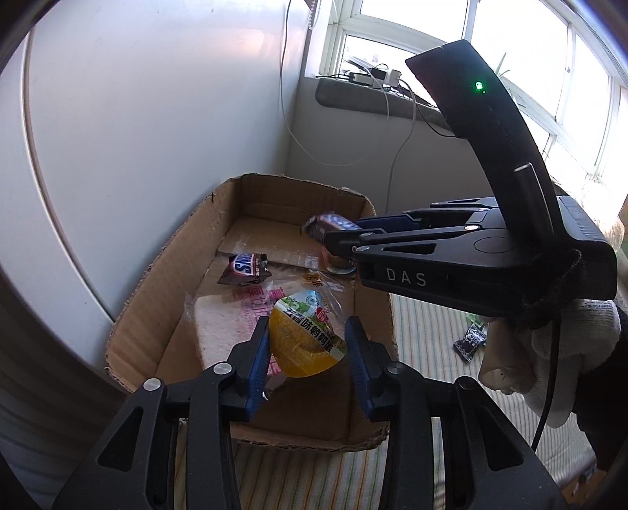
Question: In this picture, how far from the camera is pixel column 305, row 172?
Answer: 0.658 meters

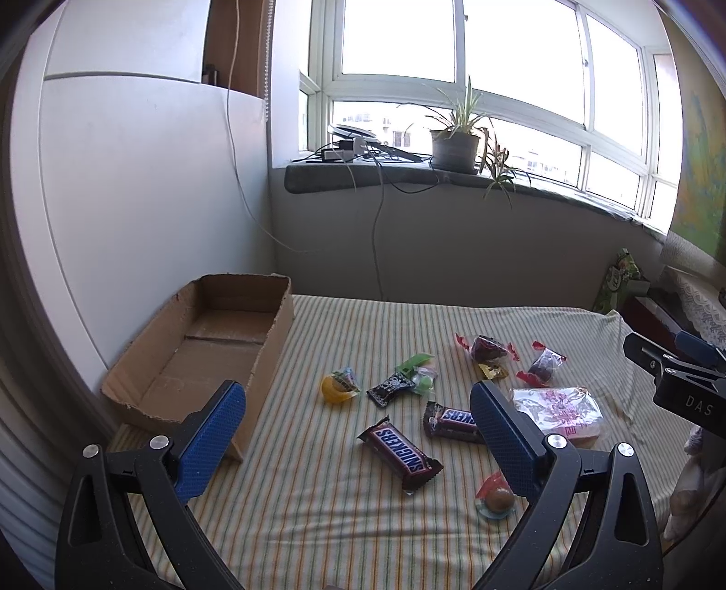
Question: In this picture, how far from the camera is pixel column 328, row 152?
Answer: 0.741 meters

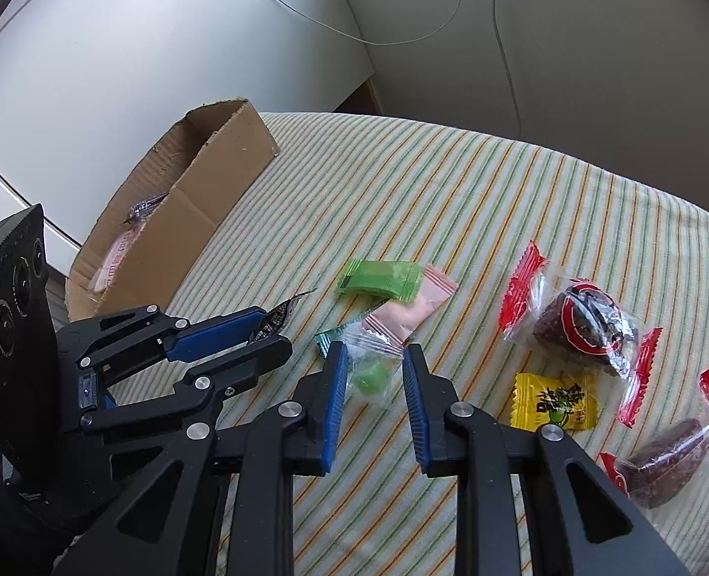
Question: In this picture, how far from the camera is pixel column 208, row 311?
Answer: 0.203 meters

